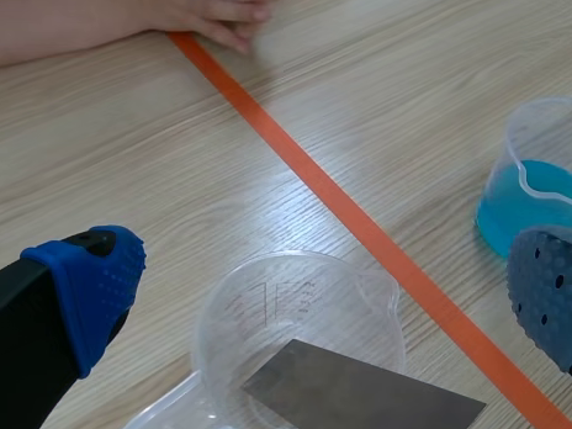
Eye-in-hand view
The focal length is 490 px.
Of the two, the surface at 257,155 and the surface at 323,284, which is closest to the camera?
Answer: It looks like the surface at 323,284 is nearer.
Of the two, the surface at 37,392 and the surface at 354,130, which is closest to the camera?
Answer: It looks like the surface at 37,392 is nearer.
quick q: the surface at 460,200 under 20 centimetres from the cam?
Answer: No.
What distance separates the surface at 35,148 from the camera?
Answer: The camera is 39.0 centimetres from the surface at 35,148.
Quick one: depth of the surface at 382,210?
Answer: The camera is 36.3 centimetres from the surface at 382,210.
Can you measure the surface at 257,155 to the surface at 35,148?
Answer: Looks like 17.9 centimetres.
